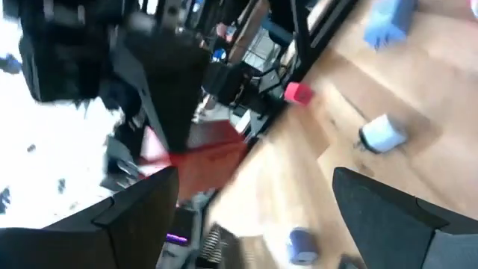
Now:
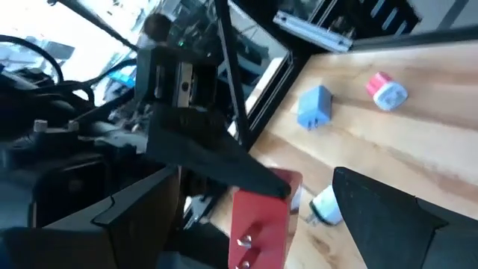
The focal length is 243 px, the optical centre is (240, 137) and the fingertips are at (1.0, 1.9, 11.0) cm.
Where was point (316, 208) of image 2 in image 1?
[364, 136]
